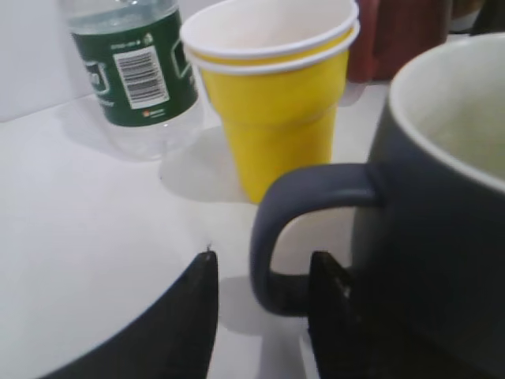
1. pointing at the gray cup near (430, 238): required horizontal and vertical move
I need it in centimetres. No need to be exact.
4 centimeters right / 3 centimeters up
